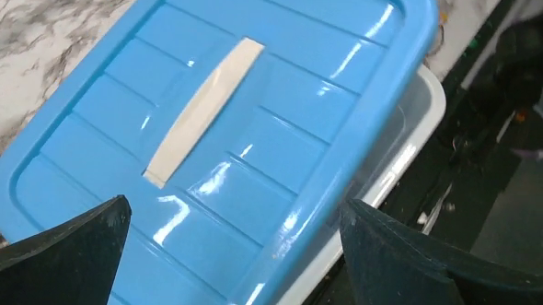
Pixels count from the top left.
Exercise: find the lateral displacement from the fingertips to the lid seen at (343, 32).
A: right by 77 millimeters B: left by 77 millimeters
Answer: A
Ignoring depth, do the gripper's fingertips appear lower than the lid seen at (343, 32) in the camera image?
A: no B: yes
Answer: B
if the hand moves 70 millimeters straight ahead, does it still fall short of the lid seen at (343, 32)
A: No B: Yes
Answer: B
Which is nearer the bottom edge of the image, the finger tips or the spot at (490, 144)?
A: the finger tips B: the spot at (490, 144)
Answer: A
